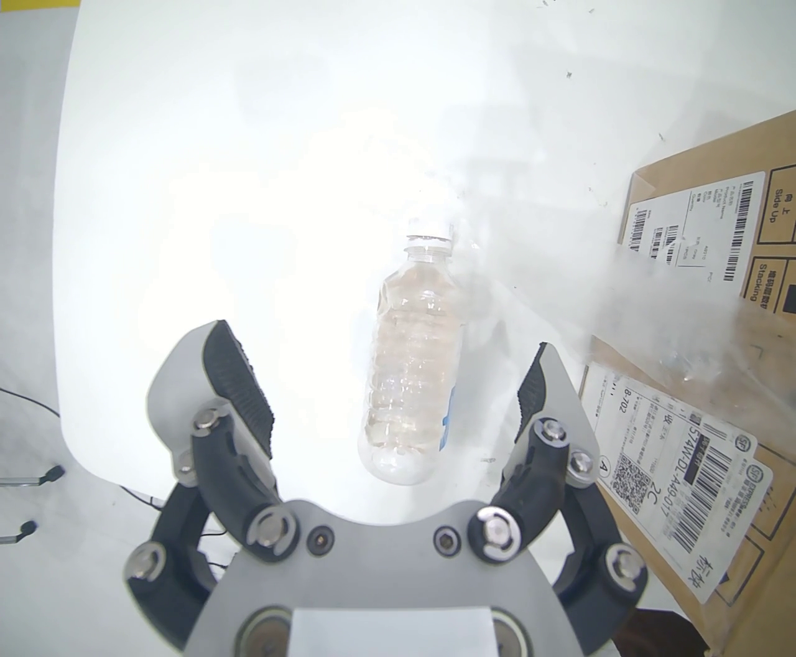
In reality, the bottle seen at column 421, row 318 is fifty-seven millimetres wide.
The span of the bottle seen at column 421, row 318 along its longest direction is one hundred seventy-six millimetres.
